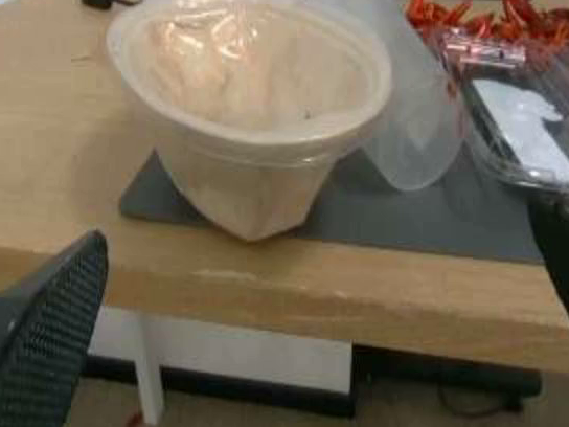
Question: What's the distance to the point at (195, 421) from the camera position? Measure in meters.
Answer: 1.115 m

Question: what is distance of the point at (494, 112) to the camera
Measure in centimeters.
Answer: 34.5 cm

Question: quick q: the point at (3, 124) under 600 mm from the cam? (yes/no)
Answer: Yes

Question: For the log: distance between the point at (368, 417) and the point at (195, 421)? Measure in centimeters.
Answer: 37.8 cm

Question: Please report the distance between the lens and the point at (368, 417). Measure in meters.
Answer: 1.132 m

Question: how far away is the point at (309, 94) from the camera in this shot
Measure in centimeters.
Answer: 30.0 cm

